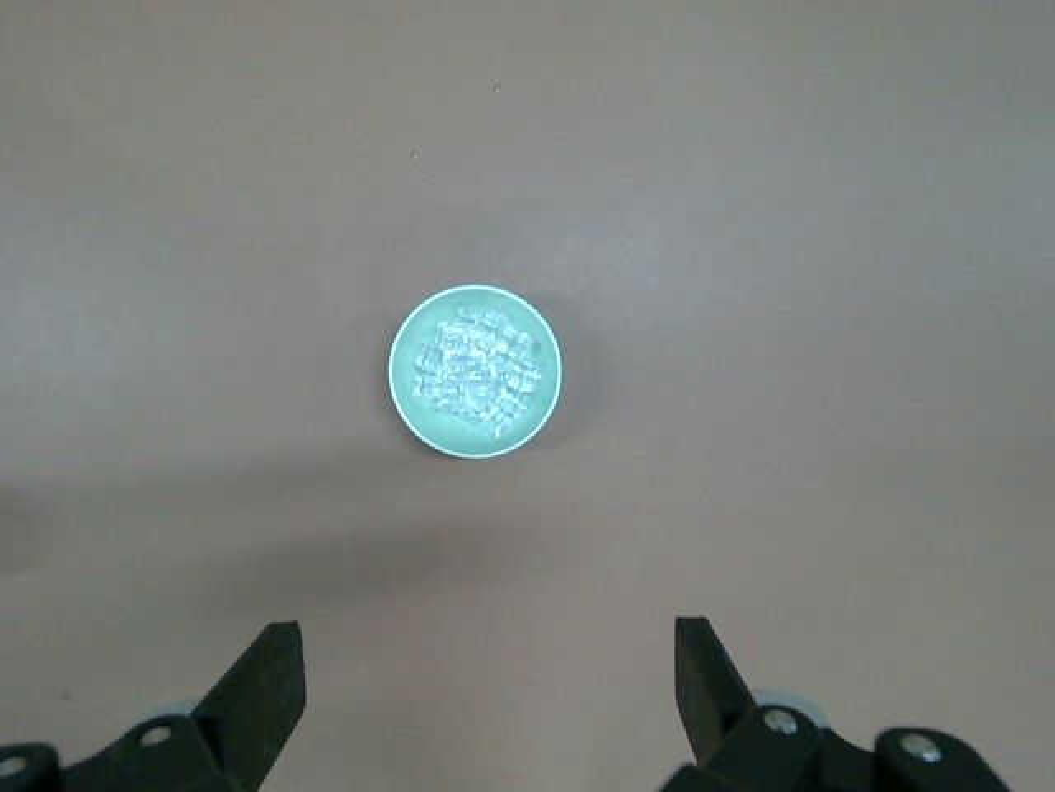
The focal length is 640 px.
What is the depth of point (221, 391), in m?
0.540
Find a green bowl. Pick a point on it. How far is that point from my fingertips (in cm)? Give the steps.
Where the fingertips would meet: pixel (489, 631), depth ≈ 16.4 cm
Green bowl: pixel (440, 429), depth ≈ 52.1 cm
Forward = object depth - fingertip depth = 52.1 - 16.4 = 35.7 cm
Right of the fingertips ≈ -6.3 cm
Down from the fingertips ≈ -3.4 cm
Distance = √(forward² + right² + down²) = √(35.7² + (-6.3)² + (-3.4)²) = 36.4 cm
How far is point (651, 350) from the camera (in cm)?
55.4
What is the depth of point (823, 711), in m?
0.593
